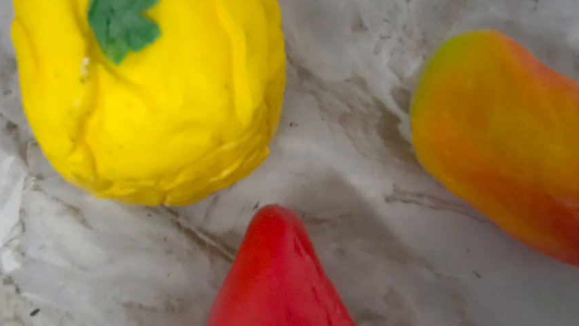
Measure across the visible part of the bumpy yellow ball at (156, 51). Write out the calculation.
True size: about 5.3 cm
Opposite edges: (19, 73), (282, 32)
Apparent size = sqrt((282 - 19)^2 + (73 - 32)^2) = 266 px
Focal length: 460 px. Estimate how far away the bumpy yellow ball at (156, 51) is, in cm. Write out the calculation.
Depth = focal length * true size / apparent size = 460 * 5.3 / 266 = 9.2 cm
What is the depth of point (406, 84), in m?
0.15
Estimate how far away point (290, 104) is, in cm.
15.0
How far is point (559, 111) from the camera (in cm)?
10.9
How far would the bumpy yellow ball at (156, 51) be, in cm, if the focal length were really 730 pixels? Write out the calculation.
Depth = focal length * true size / apparent size = 730 * 5.3 / 266 = 14.5 cm
